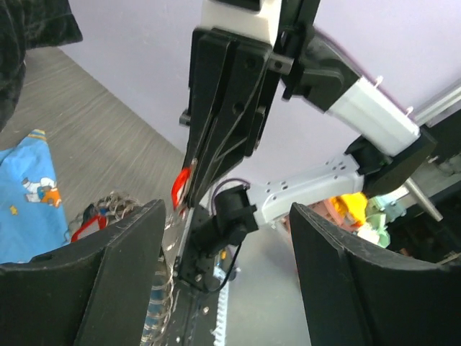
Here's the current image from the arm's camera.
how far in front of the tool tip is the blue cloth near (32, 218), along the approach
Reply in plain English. 98 mm forward.
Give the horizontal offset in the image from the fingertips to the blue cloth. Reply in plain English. Approximately 247 mm to the left.
